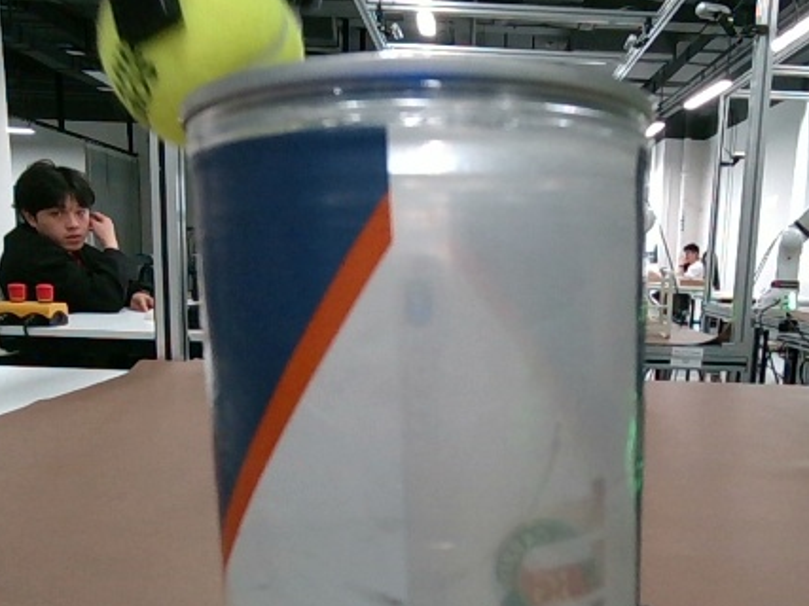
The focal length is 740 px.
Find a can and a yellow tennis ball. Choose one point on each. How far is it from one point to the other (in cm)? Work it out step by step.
Can: pixel (421, 222), depth ≈ 8.6 cm
Yellow tennis ball: pixel (239, 23), depth ≈ 25.9 cm
Difference across the image ≈ 13.7 cm
Depth difference = 25.9 − 8.6 = 17.3 cm
Straight-line distance = √(difference across the image² + depth difference²) = √(13.7² + 17.3²) = 22.1 cm
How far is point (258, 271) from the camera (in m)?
0.09
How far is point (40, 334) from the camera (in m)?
1.74
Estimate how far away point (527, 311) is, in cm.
9.1
